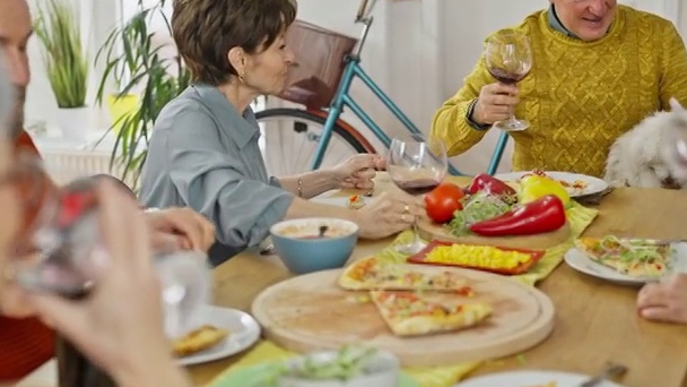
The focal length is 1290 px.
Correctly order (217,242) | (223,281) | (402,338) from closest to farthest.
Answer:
(402,338) → (223,281) → (217,242)

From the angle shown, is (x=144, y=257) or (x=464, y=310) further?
(x=464, y=310)

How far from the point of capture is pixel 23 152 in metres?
2.08

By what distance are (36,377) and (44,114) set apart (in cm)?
361

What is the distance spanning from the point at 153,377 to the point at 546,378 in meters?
0.73

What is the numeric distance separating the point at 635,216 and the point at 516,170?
2.96 feet

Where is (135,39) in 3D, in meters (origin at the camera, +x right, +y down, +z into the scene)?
(-0.76, -0.56, 4.68)

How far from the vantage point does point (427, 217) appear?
8.64 feet

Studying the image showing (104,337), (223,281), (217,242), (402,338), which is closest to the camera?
(104,337)

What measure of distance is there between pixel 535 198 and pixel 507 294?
0.67m

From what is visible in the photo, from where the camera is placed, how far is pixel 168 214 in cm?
199

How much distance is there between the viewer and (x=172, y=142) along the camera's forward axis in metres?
2.60

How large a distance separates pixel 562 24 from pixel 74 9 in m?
2.20

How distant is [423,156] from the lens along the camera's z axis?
8.26ft

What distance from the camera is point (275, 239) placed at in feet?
7.35

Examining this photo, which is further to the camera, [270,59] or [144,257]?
[270,59]

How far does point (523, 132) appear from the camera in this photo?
3.59 m

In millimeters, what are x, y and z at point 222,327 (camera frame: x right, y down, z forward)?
(-176, 194, 1884)

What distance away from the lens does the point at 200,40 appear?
2720 mm

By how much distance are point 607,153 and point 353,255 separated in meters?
1.41

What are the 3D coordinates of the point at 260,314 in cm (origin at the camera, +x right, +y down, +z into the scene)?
(-12, 18, 193)

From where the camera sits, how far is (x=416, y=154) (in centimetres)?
252

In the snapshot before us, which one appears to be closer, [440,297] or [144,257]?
[144,257]
